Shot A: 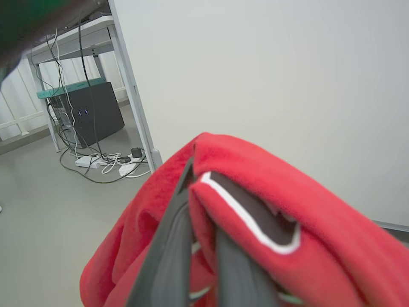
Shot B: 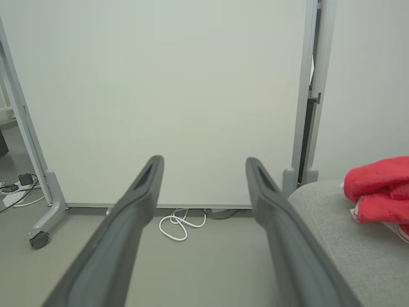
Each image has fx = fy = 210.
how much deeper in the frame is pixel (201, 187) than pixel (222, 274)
0.17 m.

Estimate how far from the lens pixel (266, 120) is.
0.70 m.

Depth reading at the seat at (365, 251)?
0.28 m.

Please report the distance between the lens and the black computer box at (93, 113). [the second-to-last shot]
1.84 m.

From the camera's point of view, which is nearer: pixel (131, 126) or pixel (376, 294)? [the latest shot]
Pixel (376, 294).

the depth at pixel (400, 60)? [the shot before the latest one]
0.41 m.

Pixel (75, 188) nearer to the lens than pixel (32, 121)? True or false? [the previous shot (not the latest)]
True.

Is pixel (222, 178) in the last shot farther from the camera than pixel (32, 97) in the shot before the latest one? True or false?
False.

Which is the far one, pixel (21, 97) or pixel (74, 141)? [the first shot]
Pixel (21, 97).

